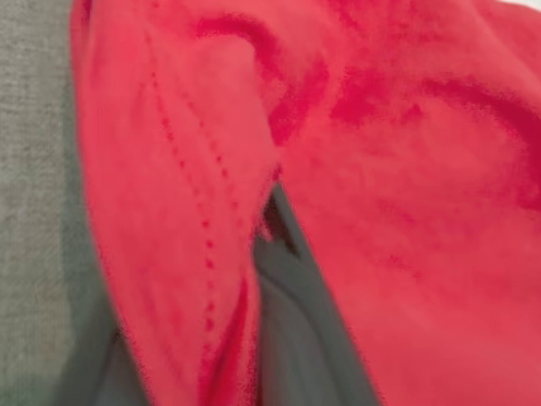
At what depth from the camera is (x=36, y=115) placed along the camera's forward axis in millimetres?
110

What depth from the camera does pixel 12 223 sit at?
10.3cm

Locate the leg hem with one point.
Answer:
(158, 114)

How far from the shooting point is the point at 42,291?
10.2 centimetres

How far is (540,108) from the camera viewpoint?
0.485 ft

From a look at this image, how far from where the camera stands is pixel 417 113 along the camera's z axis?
14.1 cm

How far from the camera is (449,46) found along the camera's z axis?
14.5cm

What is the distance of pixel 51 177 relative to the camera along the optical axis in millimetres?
108

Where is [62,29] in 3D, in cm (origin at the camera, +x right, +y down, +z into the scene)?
(-4.2, -3.5, 11.8)

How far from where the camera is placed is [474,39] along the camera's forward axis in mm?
147
